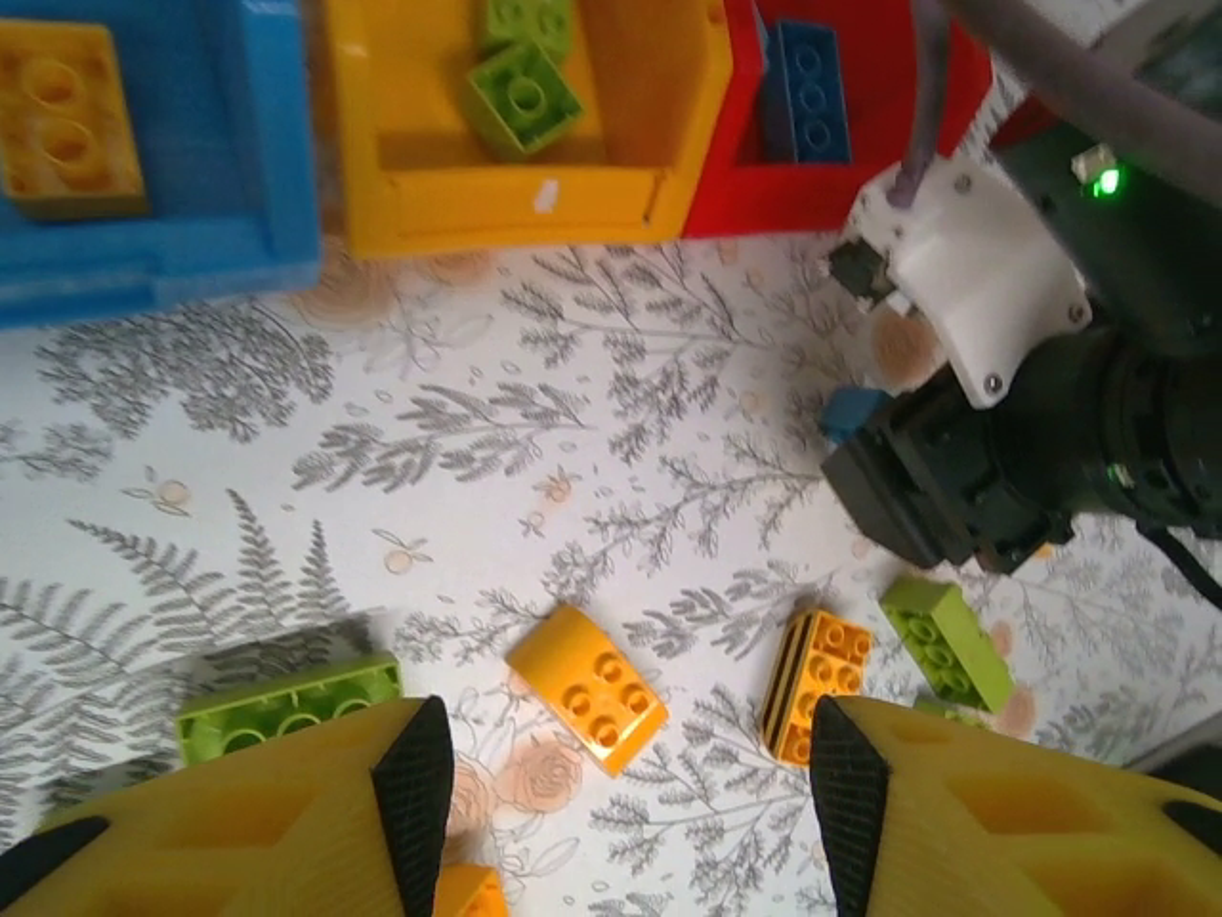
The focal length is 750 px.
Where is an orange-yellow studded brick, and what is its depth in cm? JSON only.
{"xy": [589, 688], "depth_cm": 26.7}
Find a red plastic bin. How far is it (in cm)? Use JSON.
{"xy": [783, 197], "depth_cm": 28.9}
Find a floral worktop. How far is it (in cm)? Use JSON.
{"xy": [573, 440], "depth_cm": 29.0}
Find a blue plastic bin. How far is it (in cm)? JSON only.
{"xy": [153, 249], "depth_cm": 18.5}
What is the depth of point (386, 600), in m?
0.258
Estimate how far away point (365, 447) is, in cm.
25.7
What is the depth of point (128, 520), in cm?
22.7
